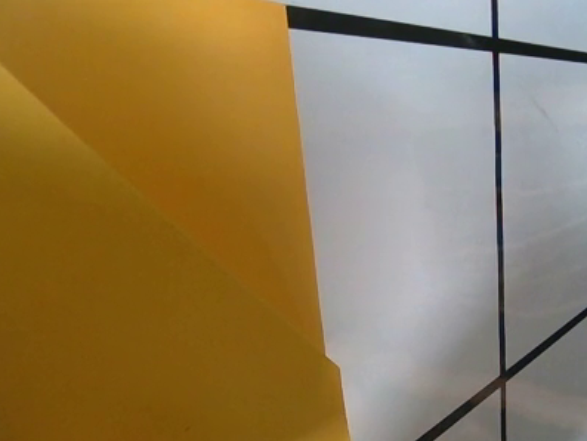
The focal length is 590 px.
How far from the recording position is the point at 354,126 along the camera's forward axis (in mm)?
122

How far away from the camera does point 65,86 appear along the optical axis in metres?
0.08

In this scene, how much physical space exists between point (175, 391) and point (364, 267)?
0.174 ft

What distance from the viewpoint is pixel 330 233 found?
0.12 m

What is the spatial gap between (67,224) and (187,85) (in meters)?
0.03

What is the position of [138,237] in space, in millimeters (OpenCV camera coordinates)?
(-21, 3, 83)

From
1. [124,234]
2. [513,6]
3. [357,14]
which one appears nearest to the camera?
[124,234]

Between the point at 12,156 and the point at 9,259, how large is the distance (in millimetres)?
12

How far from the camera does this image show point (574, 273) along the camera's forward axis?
218mm

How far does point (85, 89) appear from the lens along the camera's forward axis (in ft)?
0.26

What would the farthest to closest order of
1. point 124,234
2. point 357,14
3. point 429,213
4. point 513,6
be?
1. point 513,6
2. point 429,213
3. point 357,14
4. point 124,234

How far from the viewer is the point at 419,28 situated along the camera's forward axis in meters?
0.14

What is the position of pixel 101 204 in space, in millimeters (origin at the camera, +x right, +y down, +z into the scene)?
(-25, -2, 80)

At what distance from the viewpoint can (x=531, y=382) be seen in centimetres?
19.4

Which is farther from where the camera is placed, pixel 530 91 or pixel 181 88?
pixel 530 91

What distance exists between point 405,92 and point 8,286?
3.71 inches

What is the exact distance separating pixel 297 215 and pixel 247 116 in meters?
0.02

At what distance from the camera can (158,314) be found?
8.6 cm

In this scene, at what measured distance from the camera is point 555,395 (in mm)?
210

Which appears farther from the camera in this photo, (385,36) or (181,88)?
(385,36)

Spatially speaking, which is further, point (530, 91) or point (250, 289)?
point (530, 91)

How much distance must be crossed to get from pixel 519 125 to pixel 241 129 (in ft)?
0.37

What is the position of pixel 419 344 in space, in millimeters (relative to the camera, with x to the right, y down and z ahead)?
(31, 31, 142)
